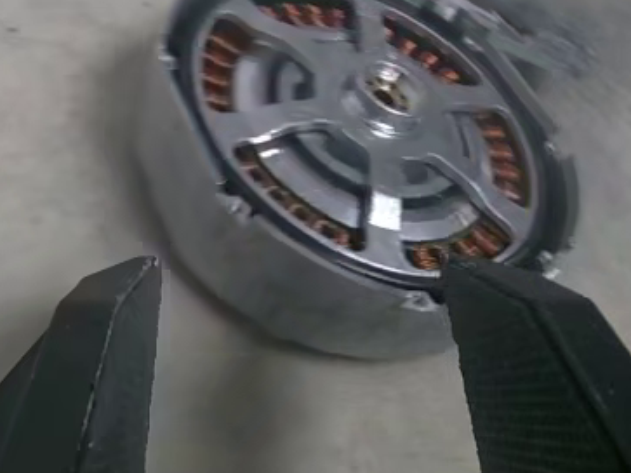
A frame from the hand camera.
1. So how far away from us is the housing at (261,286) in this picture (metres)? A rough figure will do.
0.11 m.
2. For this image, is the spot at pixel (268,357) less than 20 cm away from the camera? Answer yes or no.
Yes.
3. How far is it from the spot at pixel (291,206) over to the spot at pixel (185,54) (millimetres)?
34 mm.
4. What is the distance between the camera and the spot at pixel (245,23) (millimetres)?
125 mm.
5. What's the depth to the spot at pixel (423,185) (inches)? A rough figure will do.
5 in.
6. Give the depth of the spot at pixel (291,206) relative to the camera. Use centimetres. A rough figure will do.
10 cm.
